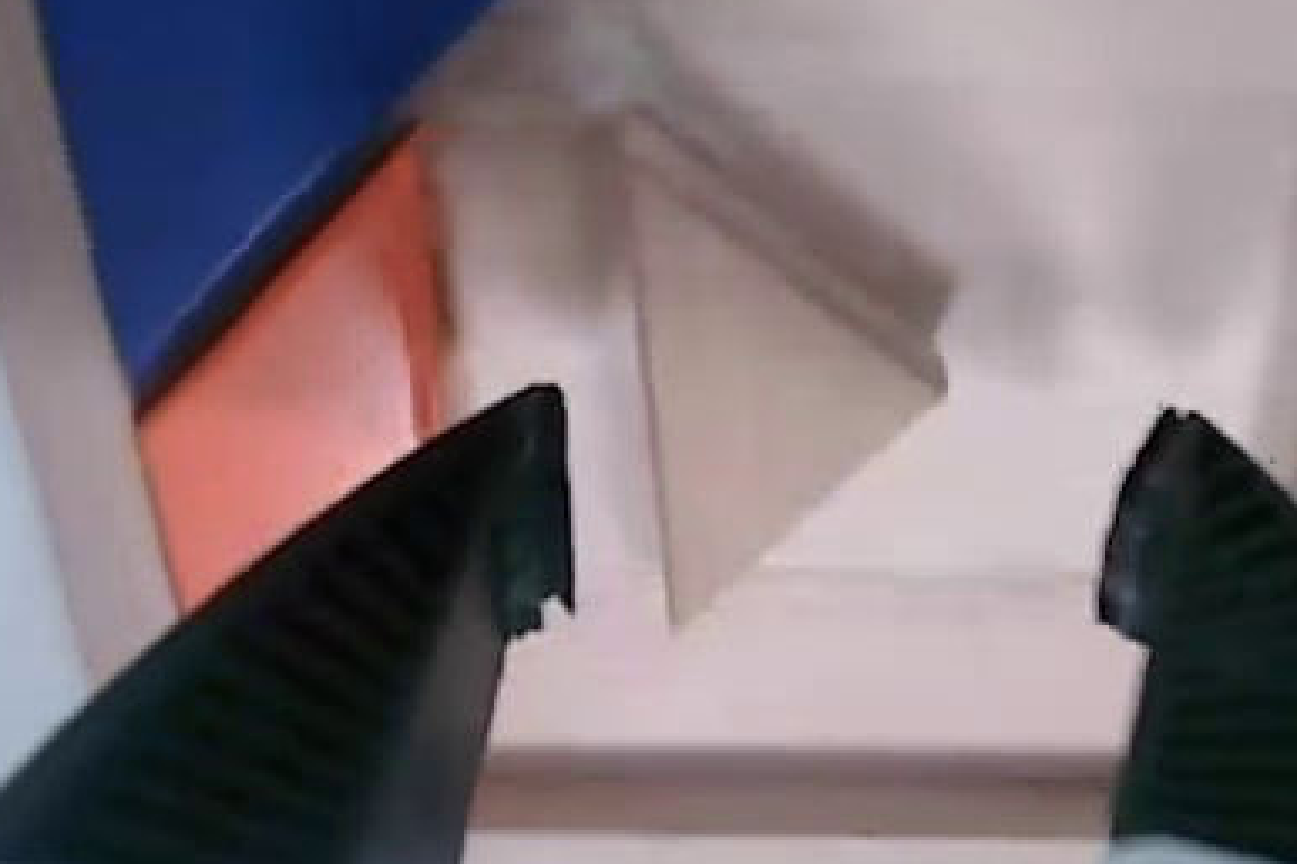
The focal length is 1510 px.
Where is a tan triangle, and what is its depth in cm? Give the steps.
Position in the image: (777, 384)
Opposite edges: (648, 379), (925, 350)
Apparent size = √((925 - 648)² + (379 - 350)²) = 279 px
True size ≈ 2.3 cm
Depth = focal length × true size / apparent size = 1510 × 2.3 / 279 = 12.4 cm
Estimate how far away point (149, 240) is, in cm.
11.7
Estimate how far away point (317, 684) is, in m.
0.095
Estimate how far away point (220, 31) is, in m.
0.109
